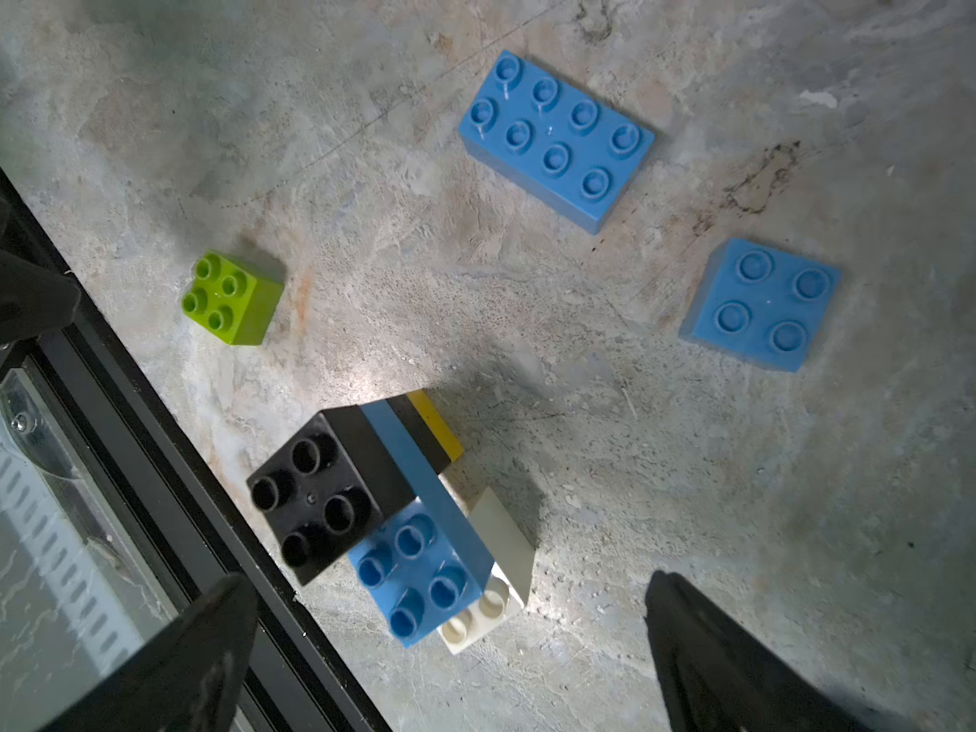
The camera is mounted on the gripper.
<question>If someone pokes the right side of the square blue brick at (760, 304) from the camera's perspective, does it slide closer or farther with respect to the part-built giraffe?</question>
<answer>Closer</answer>
<question>A crop window is centered on the part-built giraffe. To re-center it on the square blue brick at (760, 304), which way should it slide, right or left?</question>
<answer>Right</answer>
